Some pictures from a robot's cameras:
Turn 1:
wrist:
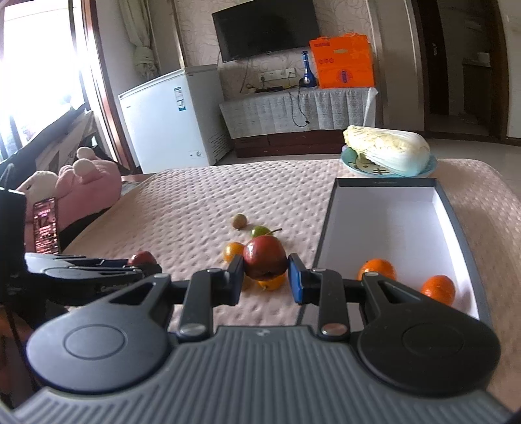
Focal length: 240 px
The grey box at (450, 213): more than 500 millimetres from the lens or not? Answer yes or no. No.
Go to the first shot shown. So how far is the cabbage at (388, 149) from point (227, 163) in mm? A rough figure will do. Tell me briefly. The distance from the cabbage at (388, 149) to point (227, 163) is 1725 millimetres.
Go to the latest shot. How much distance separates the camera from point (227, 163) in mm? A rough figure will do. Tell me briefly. The camera sees point (227, 163) at a depth of 2026 millimetres.
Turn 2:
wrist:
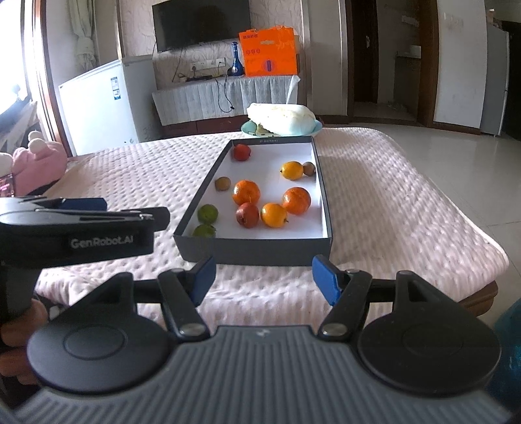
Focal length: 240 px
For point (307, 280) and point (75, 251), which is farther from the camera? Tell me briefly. As for point (307, 280) and point (75, 251), the farther away is point (307, 280).
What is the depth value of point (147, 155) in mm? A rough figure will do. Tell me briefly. Point (147, 155) appears at a camera distance of 596 millimetres.
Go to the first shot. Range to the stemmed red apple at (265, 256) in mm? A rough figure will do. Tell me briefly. The distance from the camera to the stemmed red apple at (265, 256) is 134 millimetres.
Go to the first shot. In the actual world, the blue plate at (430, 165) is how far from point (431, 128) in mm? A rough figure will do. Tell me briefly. As the crow flies, the blue plate at (430, 165) to point (431, 128) is 2132 millimetres.
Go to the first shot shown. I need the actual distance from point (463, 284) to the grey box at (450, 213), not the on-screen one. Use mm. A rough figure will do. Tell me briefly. As the crow flies, point (463, 284) to the grey box at (450, 213) is 105 millimetres.
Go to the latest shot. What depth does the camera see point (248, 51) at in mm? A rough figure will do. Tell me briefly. Measured from the camera, point (248, 51) is 1568 millimetres away.
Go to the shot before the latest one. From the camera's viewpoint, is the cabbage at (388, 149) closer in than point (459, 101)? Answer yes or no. Yes.
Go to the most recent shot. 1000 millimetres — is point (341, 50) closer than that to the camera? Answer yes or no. No.
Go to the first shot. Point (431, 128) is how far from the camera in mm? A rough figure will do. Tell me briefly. The estimated depth of point (431, 128) from the camera is 1903 millimetres.
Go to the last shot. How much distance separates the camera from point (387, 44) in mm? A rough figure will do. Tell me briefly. Seen from the camera, point (387, 44) lies at a depth of 2563 millimetres.
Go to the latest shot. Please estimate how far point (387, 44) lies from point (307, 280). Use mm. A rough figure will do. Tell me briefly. The real-world distance between point (387, 44) and point (307, 280) is approximately 3675 millimetres.
